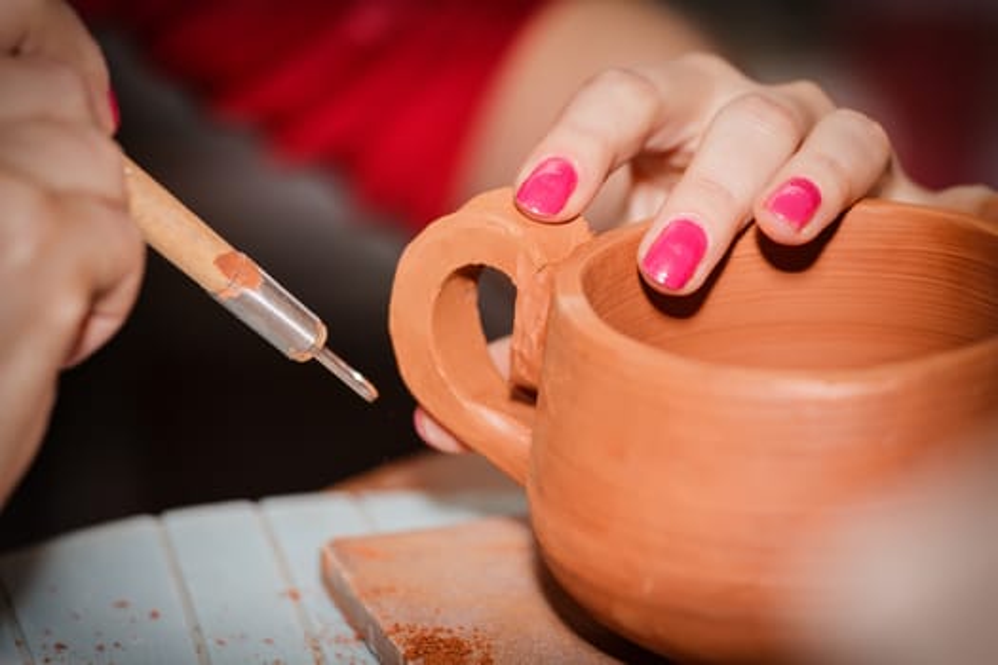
**What's the minimum gripper opening that fits around the mug handle near <457, 322> (m)? No need to be exact. Format: JSON**
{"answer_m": 0.03}

**Estimate the wooden tool handle near <177, 230>'s real width, not how big it looks in the image. Give it in m. No need to be exact. Format: JSON**
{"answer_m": 0.01}

**What's the range from the camera to the wooden tool handle near <177, 230> (m)? No need to be exact. Format: JSON**
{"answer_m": 0.38}

**Report the depth value at the mug handle near <457, 322>. Give it in m. No need to be exact. Format: JSON**
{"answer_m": 0.41}

**The wooden tool handle near <177, 230> is how far from the mug handle near <457, 322> (m)? No need to be exact. Format: JSON**
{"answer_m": 0.06}

